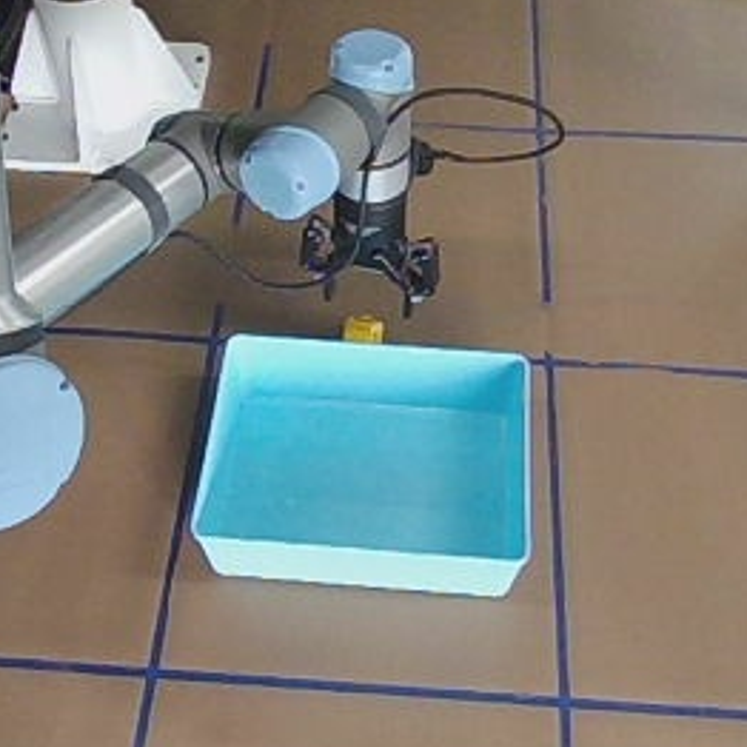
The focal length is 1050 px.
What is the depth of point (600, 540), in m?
1.107
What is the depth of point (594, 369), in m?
1.230
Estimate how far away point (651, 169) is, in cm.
142.4
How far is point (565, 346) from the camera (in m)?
1.253
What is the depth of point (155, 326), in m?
1.269
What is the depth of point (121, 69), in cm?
137.9
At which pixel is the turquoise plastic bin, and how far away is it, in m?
(380, 466), 1.149 m
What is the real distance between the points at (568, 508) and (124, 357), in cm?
53.7
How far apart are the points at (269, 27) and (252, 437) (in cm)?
73.5
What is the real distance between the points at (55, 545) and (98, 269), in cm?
35.6
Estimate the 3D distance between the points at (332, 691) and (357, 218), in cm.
46.2
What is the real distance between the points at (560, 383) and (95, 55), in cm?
71.8
